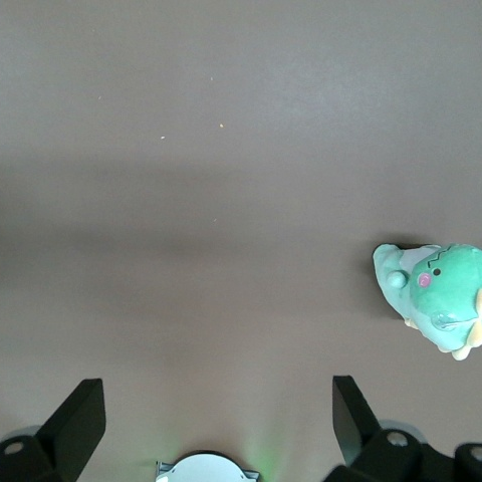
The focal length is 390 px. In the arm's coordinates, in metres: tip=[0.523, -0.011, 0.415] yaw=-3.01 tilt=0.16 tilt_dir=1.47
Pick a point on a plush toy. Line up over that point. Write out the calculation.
Plush toy: at (448, 290)
Going straight down, the gripper lands at: (244, 204)
Gap right in the picture ≈ 0.227 m
Gap up in the picture ≈ -0.066 m
Picture right, in the arm's axes = (cos(yaw), sin(yaw)) = (cos(-3.01), sin(-3.01)) = (-0.991, -0.131)
Picture up, in the arm's axes = (-sin(yaw), cos(yaw)) = (0.131, -0.991)
Move = gap right × picture right + gap up × picture up = 0.227 × (-0.991, -0.131) + (-0.066) × (0.131, -0.991) = (-0.234, 0.036) m
New position = tip + move = (0.523, -0.011) + (-0.234, 0.036) = (0.289, 0.025) m
Length of the move = √((-0.234)² + 0.036²) = 0.237 m
Lined up before moving (within 0.02 m)? 0.237 ≥ 0.02, so no
